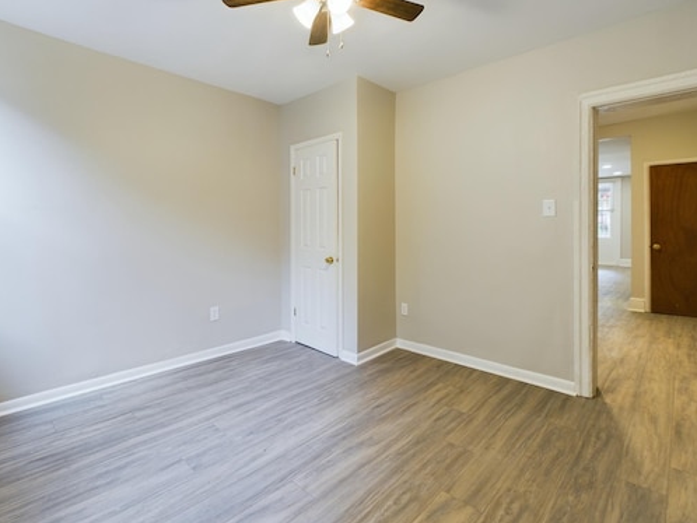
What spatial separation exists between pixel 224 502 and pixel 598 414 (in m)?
2.36

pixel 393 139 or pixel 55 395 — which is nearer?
pixel 55 395

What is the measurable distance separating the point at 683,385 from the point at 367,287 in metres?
2.44

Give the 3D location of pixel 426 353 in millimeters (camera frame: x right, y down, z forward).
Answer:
(709, 854, 3629)

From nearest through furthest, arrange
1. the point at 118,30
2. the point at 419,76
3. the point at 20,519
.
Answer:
the point at 20,519, the point at 118,30, the point at 419,76

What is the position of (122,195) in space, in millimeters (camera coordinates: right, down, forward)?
(-1810, -534, 2663)

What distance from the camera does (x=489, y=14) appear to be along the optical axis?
229 centimetres

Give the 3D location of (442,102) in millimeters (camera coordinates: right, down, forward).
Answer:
(843, -1471, 3320)

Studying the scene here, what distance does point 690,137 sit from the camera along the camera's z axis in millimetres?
5088

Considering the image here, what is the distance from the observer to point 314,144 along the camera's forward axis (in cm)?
349

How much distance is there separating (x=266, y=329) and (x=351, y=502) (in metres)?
2.32

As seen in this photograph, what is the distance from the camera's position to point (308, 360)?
340cm

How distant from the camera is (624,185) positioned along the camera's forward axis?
10235mm

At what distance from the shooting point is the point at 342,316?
3.42m

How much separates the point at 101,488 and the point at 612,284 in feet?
28.8

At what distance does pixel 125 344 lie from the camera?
277 cm

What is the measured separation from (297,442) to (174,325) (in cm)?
161

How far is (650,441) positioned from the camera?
7.61 ft

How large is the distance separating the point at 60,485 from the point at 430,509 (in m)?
1.74

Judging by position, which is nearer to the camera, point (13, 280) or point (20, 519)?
point (20, 519)

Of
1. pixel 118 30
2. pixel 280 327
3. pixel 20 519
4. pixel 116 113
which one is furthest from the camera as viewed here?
pixel 280 327

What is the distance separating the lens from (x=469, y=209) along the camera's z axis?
3.27m

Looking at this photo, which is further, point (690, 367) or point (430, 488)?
point (690, 367)
